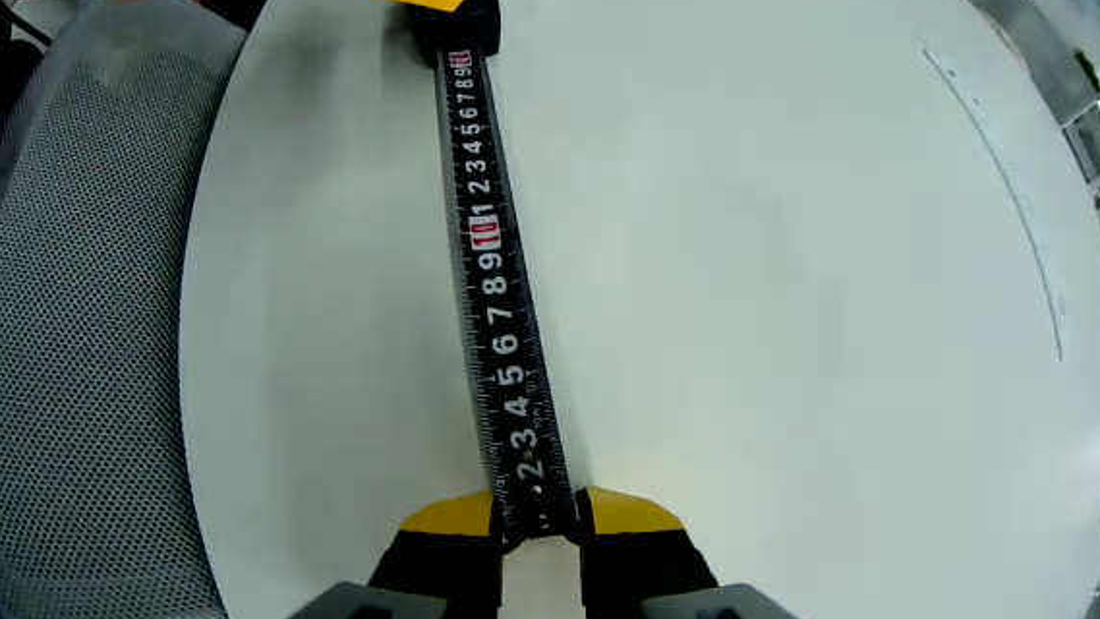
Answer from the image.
For the black tape measure @ (511, 391), is its width over 1 centimeter? Yes or no?
Yes.
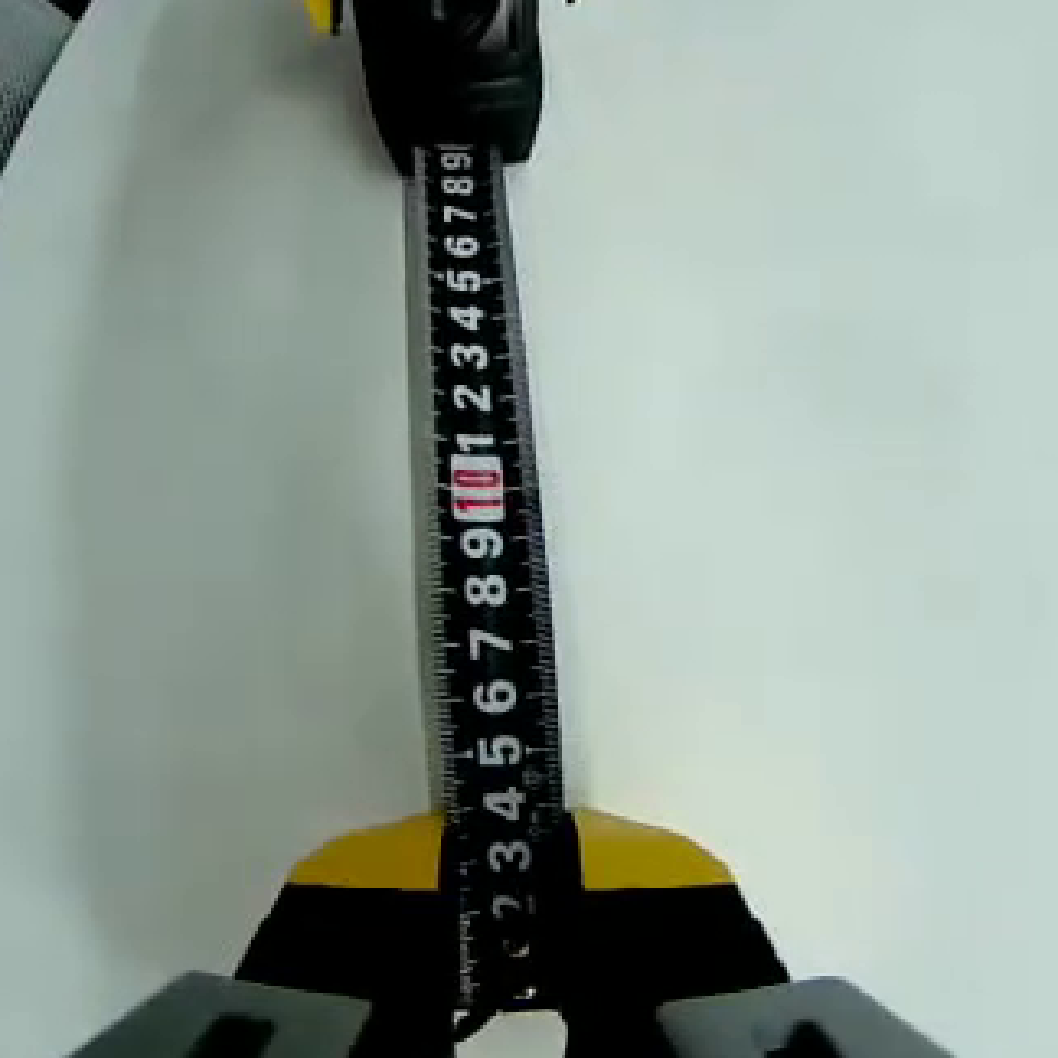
For the tape measure @ (488, 635), is its width over 1 centimeter? Yes or no?
Yes.
